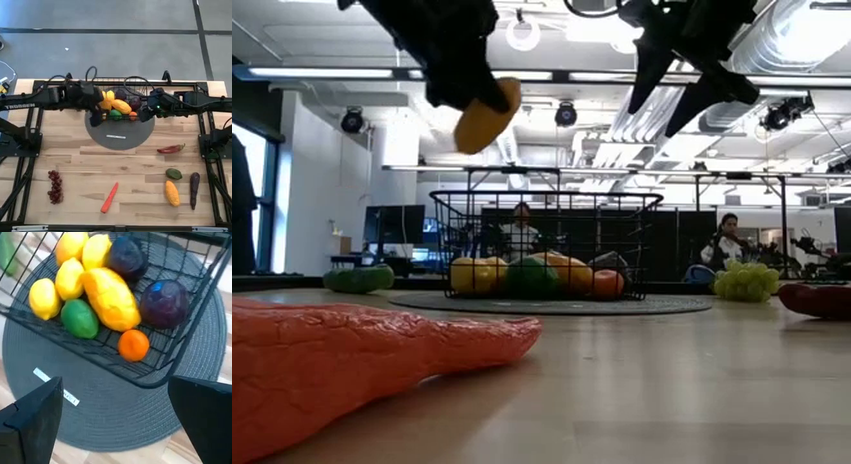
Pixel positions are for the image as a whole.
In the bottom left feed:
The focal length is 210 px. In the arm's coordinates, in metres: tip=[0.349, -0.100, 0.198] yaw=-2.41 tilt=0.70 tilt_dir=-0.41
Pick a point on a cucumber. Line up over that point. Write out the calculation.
Cucumber: pixel (3, 247)
Spot straight below the gripper: (153, 398)
Gap right in the image ≈ -0.269 m
Gap up in the image ≈ 0.294 m
Image right, in the arm's axes = (cos(yaw), sin(yaw)) = (cos(-2.41), sin(-2.41)) = (-0.744, -0.668)
Image up, in the arm's axes = (-sin(yaw), cos(yaw)) = (0.668, -0.744)
Move = gap right × image right + gap up × image up = -0.269 × (-0.744, -0.668) + 0.294 × (0.668, -0.744) = (0.397, -0.039) m
New position = tip + move = (0.349, -0.100) + (0.397, -0.039) = (0.746, -0.139) m
Length of the move = √(0.397² + (-0.039)²) = 0.399 m
Lined up already (within 0.02 m)? 0.399 ≥ 0.02, so no
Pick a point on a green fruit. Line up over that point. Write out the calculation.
Green fruit: pixel (79, 318)
Spot straight below the gripper: (153, 398)
Gap right in the image ≈ -0.092 m
Gap up in the image ≈ 0.113 m
Image right, in the arm's axes = (cos(yaw), sin(yaw)) = (cos(-2.41), sin(-2.41)) = (-0.744, -0.668)
Image up, in the arm's axes = (-sin(yaw), cos(yaw)) = (0.668, -0.744)
Move = gap right × image right + gap up × image up = -0.092 × (-0.744, -0.668) + 0.113 × (0.668, -0.744) = (0.144, -0.023) m
New position = tip + move = (0.349, -0.100) + (0.144, -0.023) = (0.493, -0.123) m
Length of the move = √(0.144² + (-0.023)²) = 0.146 m
Lined up already (within 0.02 m)? 0.146 ≥ 0.02, so no
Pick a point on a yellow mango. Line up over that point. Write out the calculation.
Yellow mango: pixel (109, 296)
Spot straight below the gripper: (153, 398)
Gap right in the image ≈ -0.046 m
Gap up in the image ≈ 0.136 m
Image right, in the arm's axes = (cos(yaw), sin(yaw)) = (cos(-2.41), sin(-2.41)) = (-0.744, -0.668)
Image up, in the arm's axes = (-sin(yaw), cos(yaw)) = (0.668, -0.744)
Move = gap right × image right + gap up × image up = -0.046 × (-0.744, -0.668) + 0.136 × (0.668, -0.744) = (0.125, -0.070) m
New position = tip + move = (0.349, -0.100) + (0.125, -0.070) = (0.474, -0.170) m
Length of the move = √(0.125² + (-0.070)²) = 0.143 m
Lined up already (within 0.02 m)? 0.143 ≥ 0.02, so no
